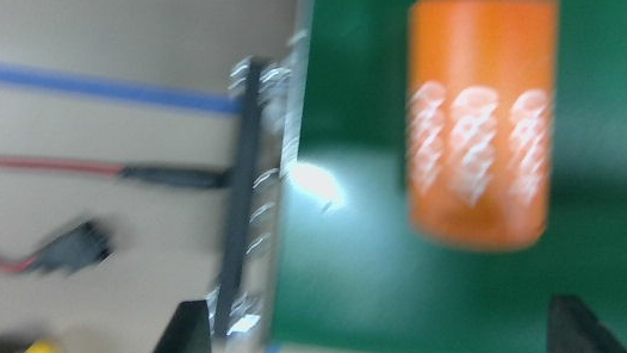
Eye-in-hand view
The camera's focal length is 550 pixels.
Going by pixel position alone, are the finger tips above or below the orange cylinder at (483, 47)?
below
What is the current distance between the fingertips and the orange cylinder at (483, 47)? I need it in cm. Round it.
9 cm
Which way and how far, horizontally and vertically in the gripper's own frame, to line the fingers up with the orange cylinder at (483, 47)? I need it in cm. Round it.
4 cm to the right, then 8 cm up
